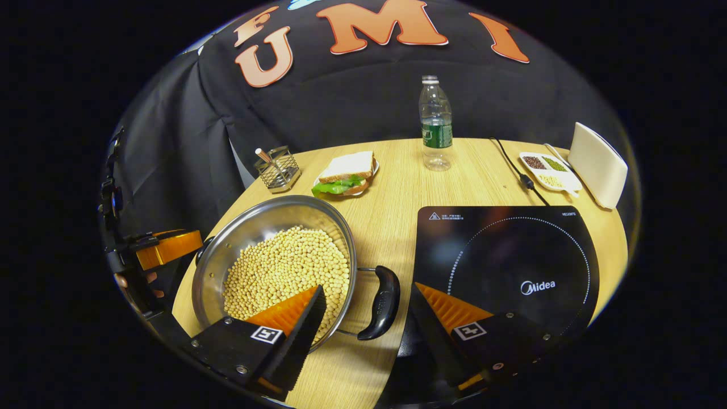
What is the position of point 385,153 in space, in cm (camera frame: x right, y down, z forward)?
(5.5, -16.8, 46.1)

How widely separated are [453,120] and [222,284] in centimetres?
75.2

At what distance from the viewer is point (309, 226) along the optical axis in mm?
266

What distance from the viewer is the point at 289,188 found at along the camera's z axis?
43.9 centimetres

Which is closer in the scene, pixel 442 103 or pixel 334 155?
pixel 442 103

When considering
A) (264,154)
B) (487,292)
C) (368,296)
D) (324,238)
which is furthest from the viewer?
(264,154)

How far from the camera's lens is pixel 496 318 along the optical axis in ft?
0.20

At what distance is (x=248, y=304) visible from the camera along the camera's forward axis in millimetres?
183

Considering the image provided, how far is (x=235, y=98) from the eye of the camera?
484mm

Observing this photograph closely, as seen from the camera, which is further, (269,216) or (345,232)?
(269,216)

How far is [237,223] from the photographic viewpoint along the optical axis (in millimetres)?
247

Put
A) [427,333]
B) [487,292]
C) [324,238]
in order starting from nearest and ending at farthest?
[427,333] → [487,292] → [324,238]

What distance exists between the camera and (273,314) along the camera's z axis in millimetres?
86

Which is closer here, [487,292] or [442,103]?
[487,292]

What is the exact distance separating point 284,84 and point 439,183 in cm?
63.5

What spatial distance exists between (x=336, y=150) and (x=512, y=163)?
502mm

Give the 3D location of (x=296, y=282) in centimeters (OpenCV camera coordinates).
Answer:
(-9.0, 10.9, 21.0)

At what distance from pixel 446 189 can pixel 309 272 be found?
27.1 cm

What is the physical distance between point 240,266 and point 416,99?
0.65 meters

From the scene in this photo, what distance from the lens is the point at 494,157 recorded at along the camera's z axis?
34.9 cm

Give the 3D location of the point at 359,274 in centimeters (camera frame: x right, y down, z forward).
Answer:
(-0.7, 9.7, 22.5)

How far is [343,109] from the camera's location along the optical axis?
0.53 meters

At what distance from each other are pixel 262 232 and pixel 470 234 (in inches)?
11.92
